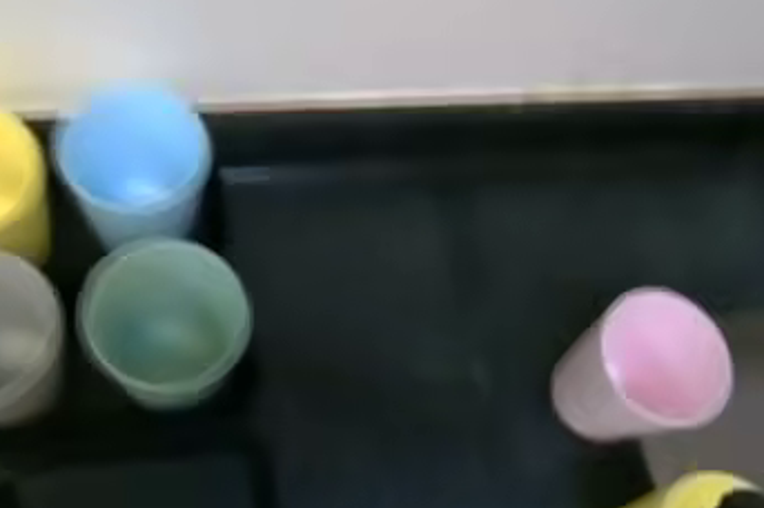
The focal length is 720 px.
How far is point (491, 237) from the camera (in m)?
0.483
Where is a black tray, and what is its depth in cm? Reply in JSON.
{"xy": [145, 482], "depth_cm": 38.5}
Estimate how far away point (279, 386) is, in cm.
41.7
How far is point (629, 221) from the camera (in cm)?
51.2
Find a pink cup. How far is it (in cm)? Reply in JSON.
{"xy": [644, 368], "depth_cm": 41.9}
